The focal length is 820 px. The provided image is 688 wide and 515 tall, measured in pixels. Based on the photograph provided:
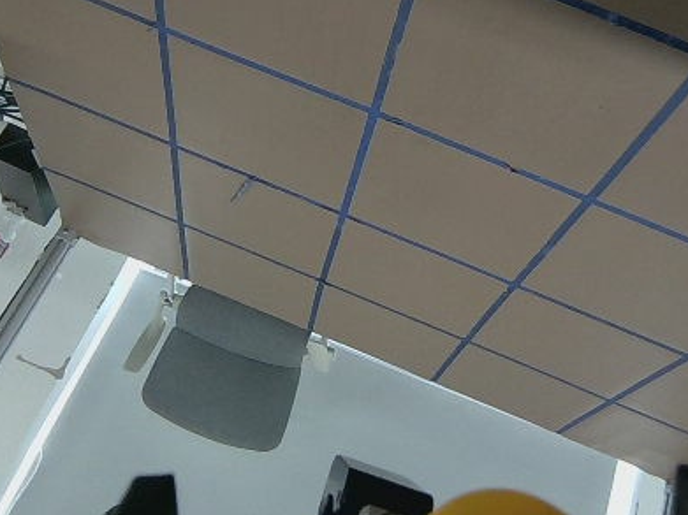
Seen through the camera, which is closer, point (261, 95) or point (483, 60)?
point (483, 60)

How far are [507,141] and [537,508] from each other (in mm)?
674

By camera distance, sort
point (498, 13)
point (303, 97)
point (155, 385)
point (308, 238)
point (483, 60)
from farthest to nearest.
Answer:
point (155, 385)
point (308, 238)
point (303, 97)
point (483, 60)
point (498, 13)

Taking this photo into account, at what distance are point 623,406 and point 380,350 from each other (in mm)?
413

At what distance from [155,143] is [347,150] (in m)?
0.300

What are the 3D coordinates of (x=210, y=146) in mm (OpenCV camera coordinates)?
(-170, -141, 1037)

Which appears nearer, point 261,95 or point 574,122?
point 574,122

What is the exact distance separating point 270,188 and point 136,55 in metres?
0.253

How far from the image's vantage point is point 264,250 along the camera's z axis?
1.260 m

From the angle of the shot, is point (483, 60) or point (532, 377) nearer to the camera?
point (483, 60)

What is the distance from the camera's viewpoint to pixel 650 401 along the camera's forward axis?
1220 millimetres

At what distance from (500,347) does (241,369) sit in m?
1.265

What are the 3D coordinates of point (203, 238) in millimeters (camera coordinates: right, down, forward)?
(-223, -31, 1306)

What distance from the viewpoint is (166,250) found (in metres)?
1.413

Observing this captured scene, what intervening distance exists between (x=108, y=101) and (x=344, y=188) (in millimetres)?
320

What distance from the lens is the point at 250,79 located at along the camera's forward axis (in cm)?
87.3

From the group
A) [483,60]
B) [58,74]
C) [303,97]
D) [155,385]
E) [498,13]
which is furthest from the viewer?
[155,385]

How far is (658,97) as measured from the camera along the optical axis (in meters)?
0.675

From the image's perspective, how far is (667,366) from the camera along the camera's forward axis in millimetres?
1101

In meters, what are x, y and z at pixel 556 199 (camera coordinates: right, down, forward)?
(0.225, -0.061, 0.860)

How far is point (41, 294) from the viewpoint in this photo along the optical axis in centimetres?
146.4

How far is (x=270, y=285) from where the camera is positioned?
1.376 m

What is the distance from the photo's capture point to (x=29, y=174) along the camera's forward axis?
1.382 metres
